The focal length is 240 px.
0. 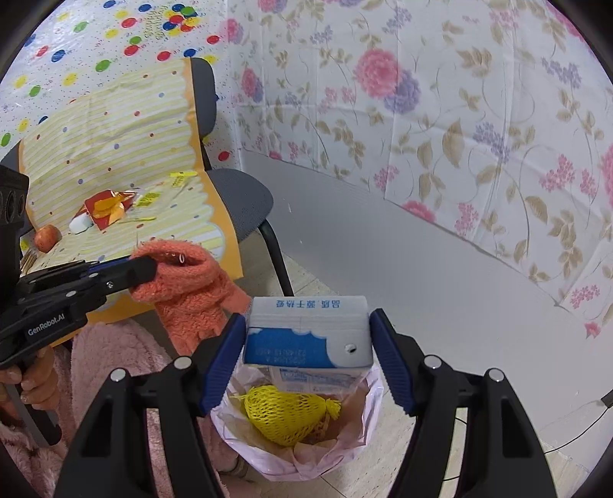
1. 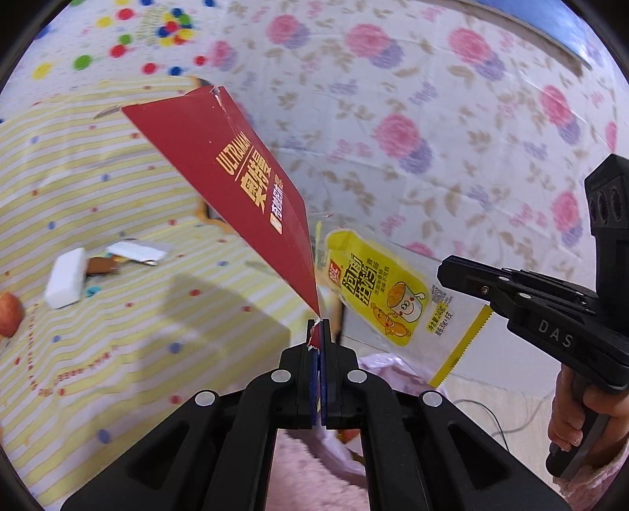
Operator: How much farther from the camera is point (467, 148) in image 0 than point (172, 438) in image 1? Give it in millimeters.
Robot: 250
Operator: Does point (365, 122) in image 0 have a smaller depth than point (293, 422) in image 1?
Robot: no
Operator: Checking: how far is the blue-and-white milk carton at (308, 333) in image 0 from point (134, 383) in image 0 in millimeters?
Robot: 82
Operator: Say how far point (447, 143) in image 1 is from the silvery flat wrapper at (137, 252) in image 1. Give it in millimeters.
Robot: 671
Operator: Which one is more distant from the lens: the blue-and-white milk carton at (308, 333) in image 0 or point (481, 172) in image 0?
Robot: point (481, 172) in image 0
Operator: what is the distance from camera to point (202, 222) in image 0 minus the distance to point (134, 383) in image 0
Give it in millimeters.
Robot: 262
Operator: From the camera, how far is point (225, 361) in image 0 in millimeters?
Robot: 84
